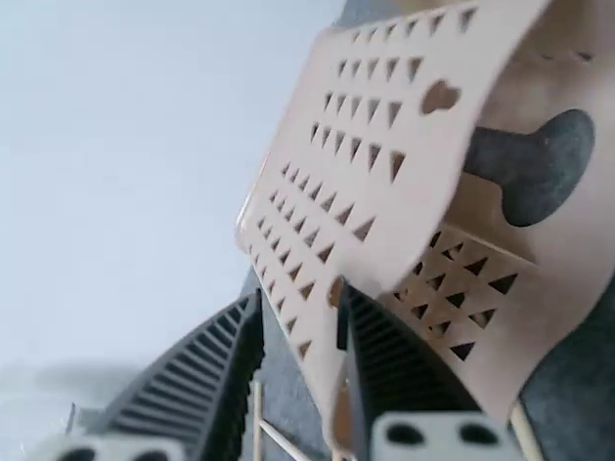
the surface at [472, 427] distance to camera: 3 inches
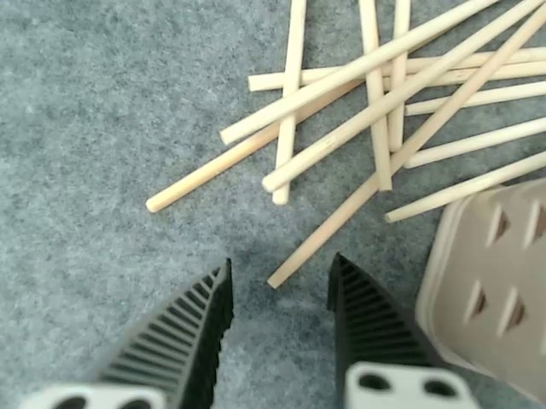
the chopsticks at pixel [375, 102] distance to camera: 4 inches
